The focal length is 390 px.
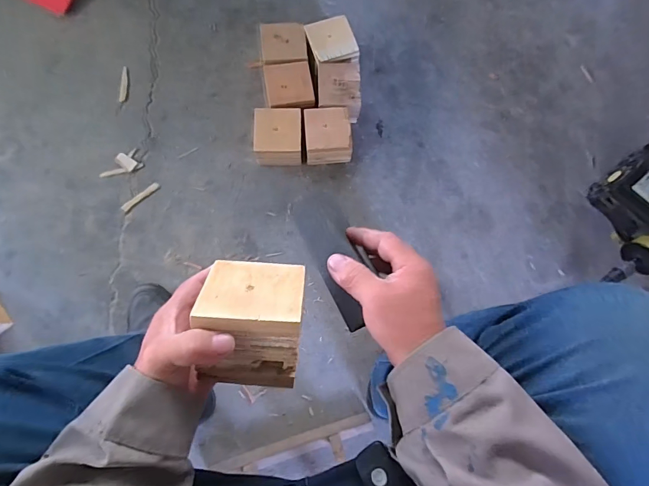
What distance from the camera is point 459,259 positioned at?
81.5 cm

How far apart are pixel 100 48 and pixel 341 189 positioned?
0.647 m

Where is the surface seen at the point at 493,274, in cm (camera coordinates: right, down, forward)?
(34.9, 6.5, 80.8)

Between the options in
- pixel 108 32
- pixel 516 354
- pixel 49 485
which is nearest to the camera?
pixel 49 485

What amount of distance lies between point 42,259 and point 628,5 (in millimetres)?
1437

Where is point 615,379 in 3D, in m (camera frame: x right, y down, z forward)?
(0.233, 0.110, 0.314)

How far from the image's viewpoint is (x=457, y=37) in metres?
0.906

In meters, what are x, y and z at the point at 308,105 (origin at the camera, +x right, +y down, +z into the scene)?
(-0.032, -0.274, 0.782)

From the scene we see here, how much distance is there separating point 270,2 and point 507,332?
895 mm

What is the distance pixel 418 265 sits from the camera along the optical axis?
353 millimetres

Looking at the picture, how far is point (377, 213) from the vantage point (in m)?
0.803

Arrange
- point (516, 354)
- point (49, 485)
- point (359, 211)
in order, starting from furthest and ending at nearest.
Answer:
point (359, 211)
point (516, 354)
point (49, 485)

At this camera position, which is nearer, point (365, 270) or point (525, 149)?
point (365, 270)

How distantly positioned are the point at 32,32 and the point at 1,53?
9.0cm

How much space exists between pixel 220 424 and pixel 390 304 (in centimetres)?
55.6

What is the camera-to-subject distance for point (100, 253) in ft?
2.625

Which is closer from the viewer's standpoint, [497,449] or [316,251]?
[497,449]

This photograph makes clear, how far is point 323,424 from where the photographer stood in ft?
2.426

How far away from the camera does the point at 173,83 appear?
87.9 centimetres

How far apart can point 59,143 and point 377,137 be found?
2.296 feet

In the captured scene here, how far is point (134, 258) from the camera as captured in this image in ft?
2.606

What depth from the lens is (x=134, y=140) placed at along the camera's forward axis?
2.783 feet

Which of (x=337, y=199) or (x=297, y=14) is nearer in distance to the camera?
(x=337, y=199)
